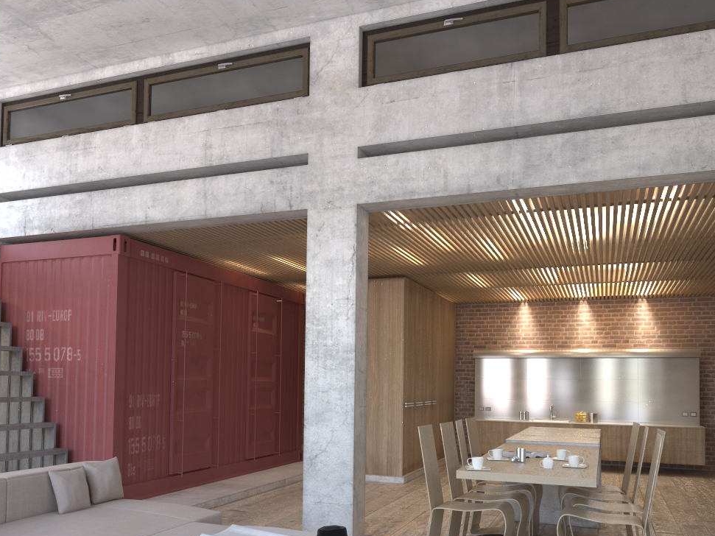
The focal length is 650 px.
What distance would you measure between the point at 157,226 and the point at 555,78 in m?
4.36

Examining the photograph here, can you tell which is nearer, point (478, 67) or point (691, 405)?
point (478, 67)

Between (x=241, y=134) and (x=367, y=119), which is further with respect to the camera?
(x=241, y=134)

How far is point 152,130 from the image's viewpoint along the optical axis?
7.41 meters

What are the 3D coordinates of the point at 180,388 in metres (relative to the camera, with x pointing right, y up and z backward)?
(-2.31, -1.56, -8.29)

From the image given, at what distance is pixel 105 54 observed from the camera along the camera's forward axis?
7515 mm

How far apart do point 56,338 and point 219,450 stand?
2.80 meters

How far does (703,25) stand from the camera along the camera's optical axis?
559 cm

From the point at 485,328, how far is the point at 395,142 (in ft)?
26.1

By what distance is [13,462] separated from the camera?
7.43m

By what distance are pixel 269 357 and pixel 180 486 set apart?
292 centimetres

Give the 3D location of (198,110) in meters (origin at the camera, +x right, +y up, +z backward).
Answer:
(-1.73, 1.68, -7.31)

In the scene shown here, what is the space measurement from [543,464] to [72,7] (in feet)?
20.0

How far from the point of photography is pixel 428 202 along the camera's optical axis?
20.6 ft

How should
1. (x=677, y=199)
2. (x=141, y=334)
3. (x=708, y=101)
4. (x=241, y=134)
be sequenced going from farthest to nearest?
1. (x=141, y=334)
2. (x=241, y=134)
3. (x=677, y=199)
4. (x=708, y=101)

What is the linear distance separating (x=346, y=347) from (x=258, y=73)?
309cm

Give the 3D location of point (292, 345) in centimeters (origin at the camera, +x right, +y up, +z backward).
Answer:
(-116, -139, -1145)

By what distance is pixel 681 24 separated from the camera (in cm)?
568

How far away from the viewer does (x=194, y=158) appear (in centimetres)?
714

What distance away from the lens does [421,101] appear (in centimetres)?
629

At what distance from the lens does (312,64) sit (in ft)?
22.3

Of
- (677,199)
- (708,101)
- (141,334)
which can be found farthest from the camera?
(141,334)

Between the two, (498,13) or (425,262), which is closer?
(498,13)
